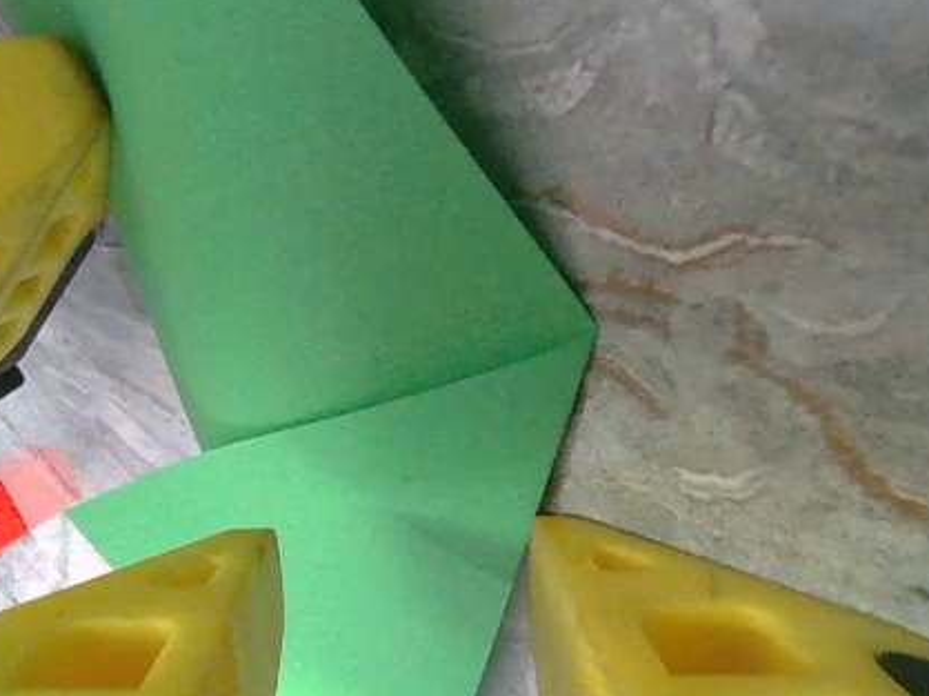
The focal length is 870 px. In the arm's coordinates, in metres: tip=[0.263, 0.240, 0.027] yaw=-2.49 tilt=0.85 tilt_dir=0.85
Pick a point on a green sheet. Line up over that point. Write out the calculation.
Green sheet: pixel (376, 345)
Going straight down, the gripper lands at: (475, 510)
Offset right in the image ≈ -0.014 m
Offset up in the image ≈ 0.017 m
Image right, in the arm's axes = (cos(yaw), sin(yaw)) = (cos(-2.49), sin(-2.49)) = (-0.795, -0.606)
Image up, in the arm's axes = (-sin(yaw), cos(yaw)) = (0.606, -0.795)
Move = offset right * image right + offset up * image up = -0.014 * (-0.795, -0.606) + 0.017 * (0.606, -0.795) = (0.021, -0.005) m
Target = tip + move = (0.263, 0.240) + (0.021, -0.005) = (0.284, 0.235) m
Distance to move = sqrt(0.021^2 + (-0.005)^2) = 0.022 m
Lined up already (within 0.02 m)? 0.022 >= 0.02, so no
